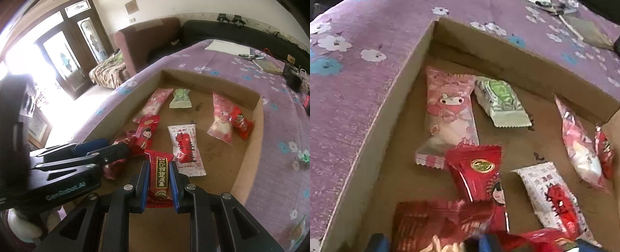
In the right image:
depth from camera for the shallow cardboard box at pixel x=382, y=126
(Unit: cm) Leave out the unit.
14.5
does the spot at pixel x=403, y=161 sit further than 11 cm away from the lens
yep
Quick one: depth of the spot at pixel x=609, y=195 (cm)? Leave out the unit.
21.3
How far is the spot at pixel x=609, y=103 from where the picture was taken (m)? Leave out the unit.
0.257
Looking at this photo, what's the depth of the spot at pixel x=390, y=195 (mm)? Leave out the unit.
144
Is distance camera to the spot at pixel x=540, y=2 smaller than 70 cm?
yep
